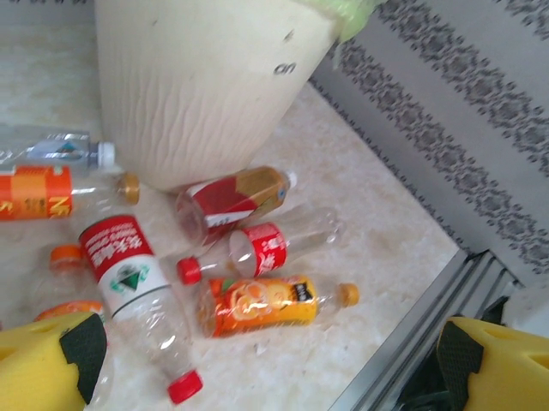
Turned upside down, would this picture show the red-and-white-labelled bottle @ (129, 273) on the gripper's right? yes
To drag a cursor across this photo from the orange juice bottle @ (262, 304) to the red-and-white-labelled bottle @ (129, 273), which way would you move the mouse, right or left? left
